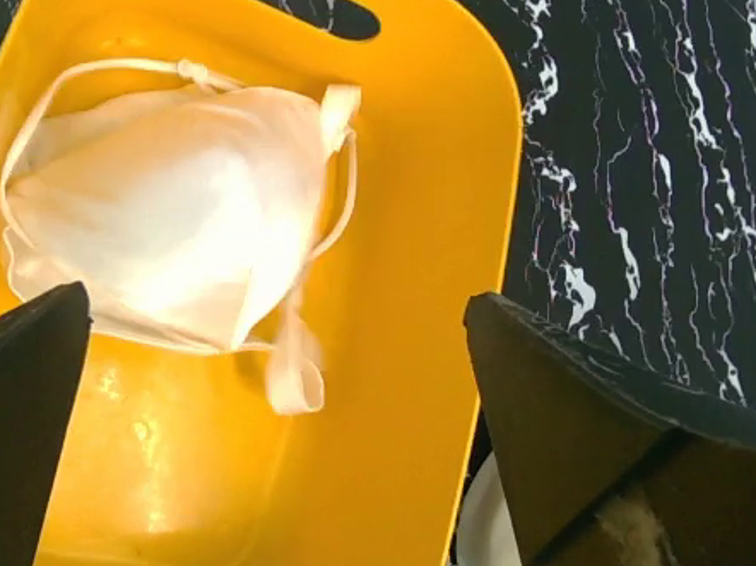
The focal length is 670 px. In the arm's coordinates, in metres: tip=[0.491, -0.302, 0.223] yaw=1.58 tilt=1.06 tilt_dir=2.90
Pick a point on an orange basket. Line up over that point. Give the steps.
Orange basket: pixel (207, 508)
Where the gripper would land: (140, 309)
Gap right in the picture: about 0.052 m
Gap up in the picture: about -0.099 m
Picture right, in the arm's axes = (cos(yaw), sin(yaw)) = (cos(1.58), sin(1.58)) = (-0.009, 1.000)
Picture up, in the arm's axes = (-sin(yaw), cos(yaw)) = (-1.000, -0.009)
Move = gap right * picture right + gap up * picture up = 0.052 * (-0.009, 1.000) + (-0.099) * (-1.000, -0.009) = (0.099, 0.053) m
Target = tip + move = (0.491, -0.302) + (0.099, 0.053) = (0.590, -0.249) m
Length of the move = sqrt(0.099^2 + 0.053^2) = 0.112 m
Lined up already (within 0.02 m)? 0.112 >= 0.02, so no
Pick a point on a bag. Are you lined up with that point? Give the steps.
Bag: pixel (173, 200)
Where the gripper would land: (140, 309)
Gap right in the picture: about 0.009 m
Gap up in the picture: about 0.045 m
Picture right, in the arm's axes = (cos(yaw), sin(yaw)) = (cos(1.58), sin(1.58)) = (-0.009, 1.000)
Picture up, in the arm's axes = (-sin(yaw), cos(yaw)) = (-1.000, -0.009)
Move = gap right * picture right + gap up * picture up = 0.009 * (-0.009, 1.000) + 0.045 * (-1.000, -0.009) = (-0.045, 0.009) m
Target = tip + move = (0.491, -0.302) + (-0.045, 0.009) = (0.446, -0.293) m
Length of the move = sqrt((-0.045)^2 + 0.009^2) = 0.046 m
Lined up (within 0.02 m)? 0.046 >= 0.02, so no
